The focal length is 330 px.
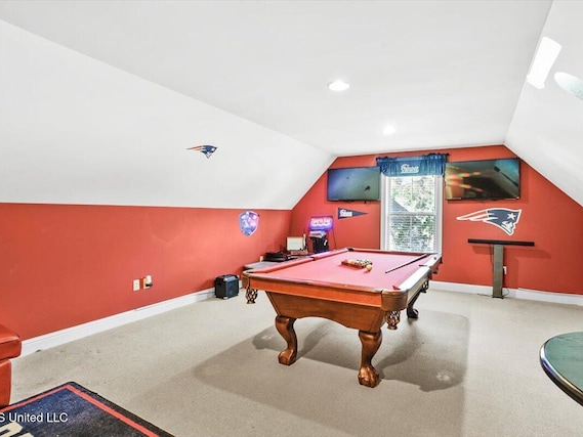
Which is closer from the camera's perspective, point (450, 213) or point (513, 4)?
point (513, 4)

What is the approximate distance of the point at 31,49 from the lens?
2.15 m

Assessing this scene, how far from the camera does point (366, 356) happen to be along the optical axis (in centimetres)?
244

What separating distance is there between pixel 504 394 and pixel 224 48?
10.1 ft

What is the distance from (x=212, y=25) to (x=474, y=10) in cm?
148

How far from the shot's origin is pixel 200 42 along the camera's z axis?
7.13ft

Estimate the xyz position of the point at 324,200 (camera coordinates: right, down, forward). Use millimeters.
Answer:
(650, -360, 6415)

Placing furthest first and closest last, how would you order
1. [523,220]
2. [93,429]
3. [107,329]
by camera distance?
1. [523,220]
2. [107,329]
3. [93,429]

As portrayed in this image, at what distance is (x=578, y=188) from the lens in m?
3.89

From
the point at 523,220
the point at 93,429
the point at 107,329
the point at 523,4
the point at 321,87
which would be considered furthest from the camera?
the point at 523,220

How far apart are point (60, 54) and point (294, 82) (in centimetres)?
166

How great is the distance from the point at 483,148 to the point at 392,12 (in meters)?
4.09

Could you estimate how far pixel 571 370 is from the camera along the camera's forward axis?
3.17ft

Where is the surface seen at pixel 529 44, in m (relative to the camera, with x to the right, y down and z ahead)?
(1.53, -1.12, 2.05)

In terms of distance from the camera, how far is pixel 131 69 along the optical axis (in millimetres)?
2581

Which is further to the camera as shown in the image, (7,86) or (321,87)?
(321,87)

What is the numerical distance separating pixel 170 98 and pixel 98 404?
247cm

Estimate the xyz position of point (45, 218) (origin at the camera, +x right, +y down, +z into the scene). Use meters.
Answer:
(-2.31, 0.00, 3.21)

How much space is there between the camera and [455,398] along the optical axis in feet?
7.28

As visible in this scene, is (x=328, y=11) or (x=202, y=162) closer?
(x=328, y=11)

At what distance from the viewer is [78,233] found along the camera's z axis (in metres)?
3.46

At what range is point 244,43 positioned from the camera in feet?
7.15

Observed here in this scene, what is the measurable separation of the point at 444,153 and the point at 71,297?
17.7 feet
